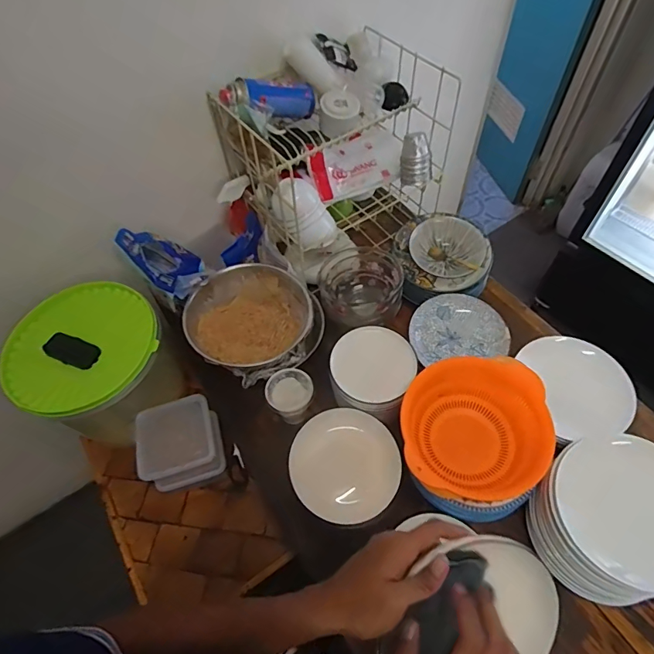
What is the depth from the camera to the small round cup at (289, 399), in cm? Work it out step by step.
Edge pixels: (292, 368), (292, 424)
True size parallel to the image plane ≈ 11.3 cm
Apparent size = 424 − 368 = 56 px
Focal length ≈ 430 px
Distance = focal length × true size / apparent size = 430 × 11.3 / 56 = 86.8 cm
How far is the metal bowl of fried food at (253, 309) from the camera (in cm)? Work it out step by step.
Edge pixels: (182, 316), (313, 316)
True size parallel to the image plane ≈ 27.0 cm
Apparent size = 313 − 182 = 131 px
Distance = focal length × true size / apparent size = 430 × 27.0 / 131 = 88.6 cm
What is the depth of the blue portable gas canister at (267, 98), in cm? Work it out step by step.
Edge pixels: (218, 94), (315, 103)
True size parallel to the image plane ≈ 19.7 cm
Apparent size = √((315 − 218)² + (103 − 94)²) = 97 px
Distance = focal length × true size / apparent size = 430 × 19.7 / 97 = 87.3 cm
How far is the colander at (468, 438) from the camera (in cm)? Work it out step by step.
Edge pixels: (400, 429), (554, 430)
True size parallel to the image plane ≈ 25.9 cm
Apparent size = √((554 − 400)² + (430 − 429)²) = 154 px
Distance = focal length × true size / apparent size = 430 × 25.9 / 154 = 72.3 cm
